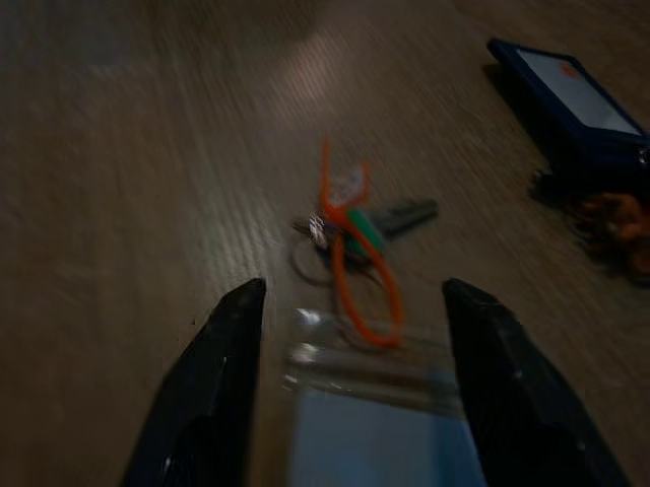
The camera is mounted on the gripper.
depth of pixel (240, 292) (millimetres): 102
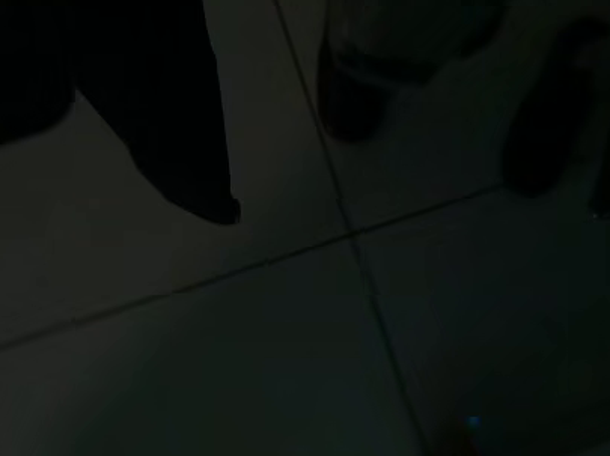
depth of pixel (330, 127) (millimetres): 595
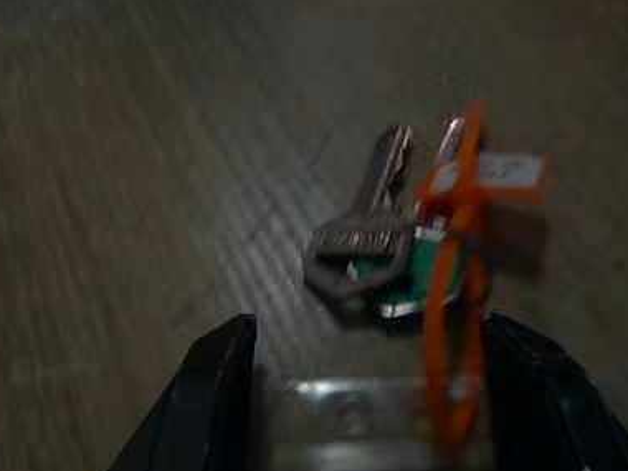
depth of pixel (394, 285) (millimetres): 124
